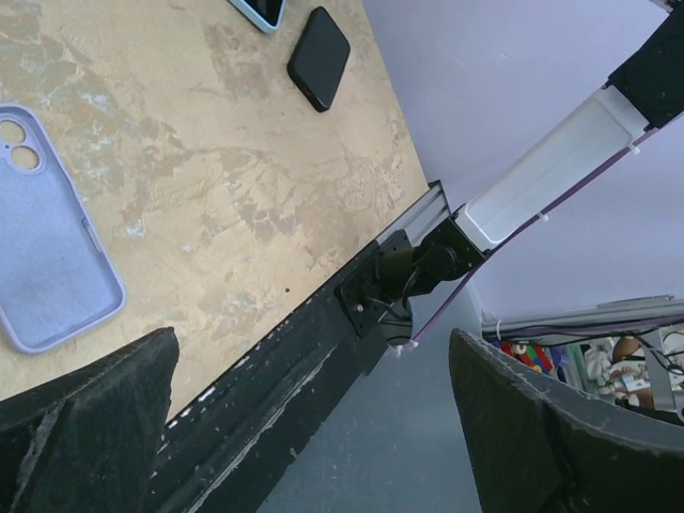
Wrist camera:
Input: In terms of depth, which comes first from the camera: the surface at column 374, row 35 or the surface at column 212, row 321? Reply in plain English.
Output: the surface at column 212, row 321
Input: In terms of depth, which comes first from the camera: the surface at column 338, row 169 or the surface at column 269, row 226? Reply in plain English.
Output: the surface at column 269, row 226
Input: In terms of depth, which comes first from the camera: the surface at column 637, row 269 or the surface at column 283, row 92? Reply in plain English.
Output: the surface at column 283, row 92
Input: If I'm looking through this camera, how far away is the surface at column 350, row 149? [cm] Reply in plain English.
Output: Around 63 centimetres.
